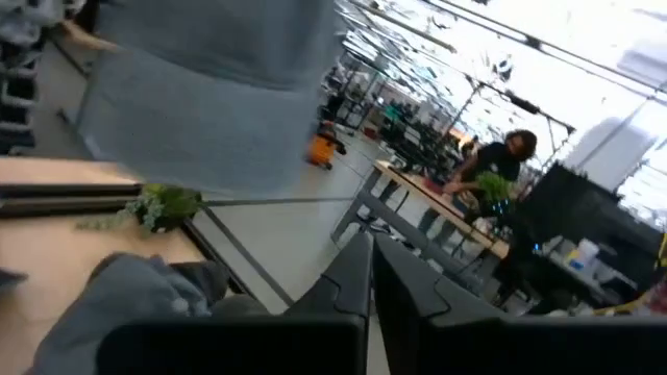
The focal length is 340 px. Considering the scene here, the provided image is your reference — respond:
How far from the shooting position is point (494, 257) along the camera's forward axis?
2.567 m

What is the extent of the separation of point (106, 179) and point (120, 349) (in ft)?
2.828

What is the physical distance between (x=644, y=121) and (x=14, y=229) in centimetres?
497.6

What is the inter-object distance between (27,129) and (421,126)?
4371 millimetres

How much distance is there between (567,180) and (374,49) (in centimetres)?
370.1

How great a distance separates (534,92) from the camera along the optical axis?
414.0 centimetres

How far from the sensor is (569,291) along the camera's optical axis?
2.623 m

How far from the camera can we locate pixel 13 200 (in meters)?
0.560

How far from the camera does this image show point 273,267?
2.393 meters

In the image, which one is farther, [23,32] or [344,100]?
[344,100]

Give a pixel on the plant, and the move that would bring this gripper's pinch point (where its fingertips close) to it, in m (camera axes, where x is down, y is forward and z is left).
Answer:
(162,203), offset (0.009, 0.554, 0.354)

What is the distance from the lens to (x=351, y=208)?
10.606 ft

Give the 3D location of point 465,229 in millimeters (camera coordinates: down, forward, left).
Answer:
(305, 2570, -1000)

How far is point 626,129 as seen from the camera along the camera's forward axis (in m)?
3.529

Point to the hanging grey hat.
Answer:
(208, 94)

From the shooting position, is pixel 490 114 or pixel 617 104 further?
pixel 490 114

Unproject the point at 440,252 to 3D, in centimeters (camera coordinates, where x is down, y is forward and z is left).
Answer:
(51.0, 272.8, -85.7)

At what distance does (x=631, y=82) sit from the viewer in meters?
3.611

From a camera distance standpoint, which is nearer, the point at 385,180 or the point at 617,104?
the point at 385,180
